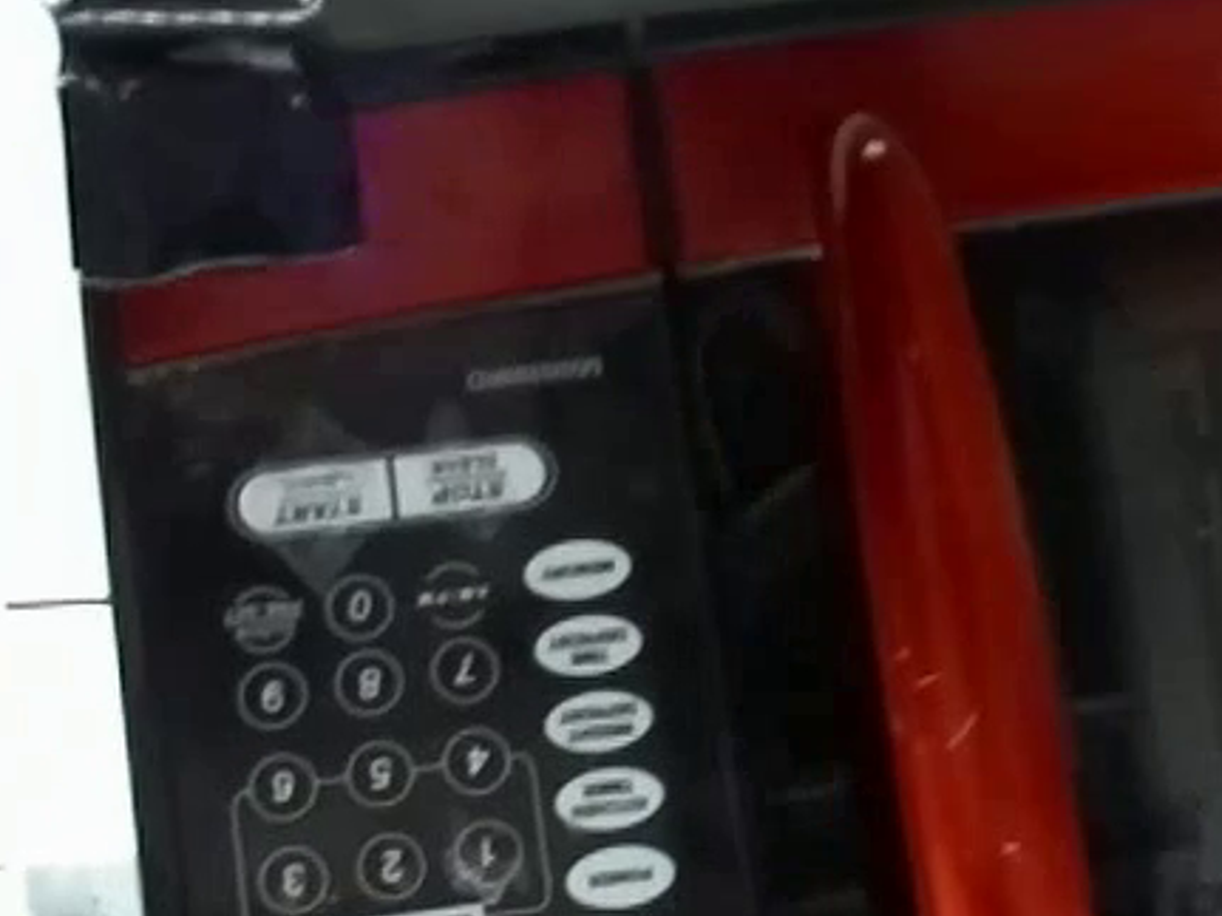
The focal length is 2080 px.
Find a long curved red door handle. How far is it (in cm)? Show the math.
Pixel: (973, 707)
Edge pixels: (895, 795), (1071, 767)
Size in pixels = sqrt((1071 - 895)^2 + (795 - 767)^2) = 178 px
True size ≈ 2.7 cm
Depth = focal length * true size / size in pixels = 2080 * 2.7 / 178 = 31.6 cm
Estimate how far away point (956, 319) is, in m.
0.32
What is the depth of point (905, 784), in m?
0.30
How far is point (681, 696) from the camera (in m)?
0.34
